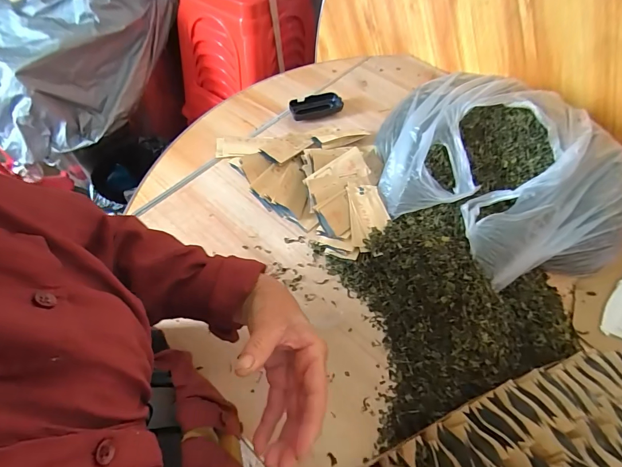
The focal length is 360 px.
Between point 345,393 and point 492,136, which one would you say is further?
point 492,136

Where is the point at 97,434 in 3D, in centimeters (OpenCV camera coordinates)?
(-11.3, 10.6, 19.2)

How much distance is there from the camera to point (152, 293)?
0.34m

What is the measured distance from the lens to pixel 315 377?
0.976 ft

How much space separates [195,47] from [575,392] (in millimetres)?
1208

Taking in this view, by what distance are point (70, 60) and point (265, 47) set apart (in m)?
0.53

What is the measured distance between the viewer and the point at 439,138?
57.4cm

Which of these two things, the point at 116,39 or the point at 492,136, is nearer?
the point at 492,136

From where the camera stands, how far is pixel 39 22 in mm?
875

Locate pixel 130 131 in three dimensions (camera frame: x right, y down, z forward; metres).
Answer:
(-0.648, -0.367, 1.254)

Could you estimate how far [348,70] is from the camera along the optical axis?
85.6 cm

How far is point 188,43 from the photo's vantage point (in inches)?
43.76

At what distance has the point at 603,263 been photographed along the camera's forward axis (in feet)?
1.79

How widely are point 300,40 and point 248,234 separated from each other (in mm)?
812

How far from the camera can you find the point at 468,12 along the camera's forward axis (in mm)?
779

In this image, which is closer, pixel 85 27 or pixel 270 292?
pixel 270 292

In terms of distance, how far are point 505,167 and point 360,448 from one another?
0.49 m

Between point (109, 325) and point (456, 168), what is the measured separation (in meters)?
0.54

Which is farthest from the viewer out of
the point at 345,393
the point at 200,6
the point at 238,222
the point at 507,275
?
the point at 200,6

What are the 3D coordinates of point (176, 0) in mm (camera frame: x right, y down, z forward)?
(-424, -737, 1087)

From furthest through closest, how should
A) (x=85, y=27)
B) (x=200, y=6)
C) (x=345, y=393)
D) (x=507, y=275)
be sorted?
(x=200, y=6) > (x=85, y=27) > (x=507, y=275) > (x=345, y=393)

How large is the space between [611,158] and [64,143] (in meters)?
1.24

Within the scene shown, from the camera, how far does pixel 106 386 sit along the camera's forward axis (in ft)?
0.68
